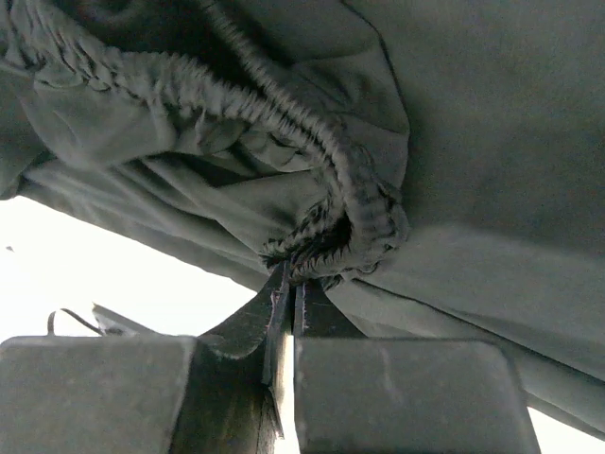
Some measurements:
At what distance from the camera does the surface at (444, 312) appear? (in mm) Number only. Answer: 184
How far into the scene is the surface at (248, 256), counting from the camera? (in mm) Number only. Answer: 219
Based on this photo, what's the distance between the surface at (102, 191) and the surface at (96, 28)? (in mm) Number only. Answer: 125
The surface at (75, 130) and the surface at (448, 45): which is further from the camera? Answer: surface at (75, 130)
Let me know the depth of the surface at (102, 191). (in mm) Number only. Answer: 251
